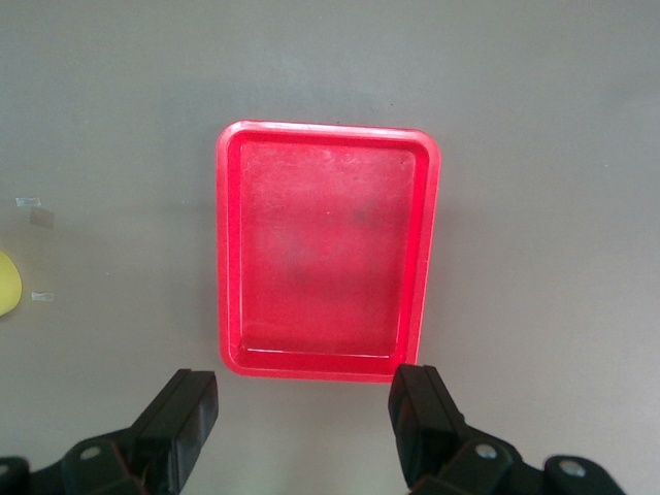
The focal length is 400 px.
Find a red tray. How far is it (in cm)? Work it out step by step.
Location: (326, 206)
Edge pixels: (317, 379), (330, 125)
Size in the image = √((330 − 317)² + (379 − 125)²) = 254 px
Actual size ≈ 33.1 cm
Distance = focal length × actual size ÷ size in the image = 400 × 33.1 ÷ 254 = 52.1 cm
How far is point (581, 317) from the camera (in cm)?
54.7
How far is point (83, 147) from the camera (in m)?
0.493
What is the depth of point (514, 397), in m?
0.580
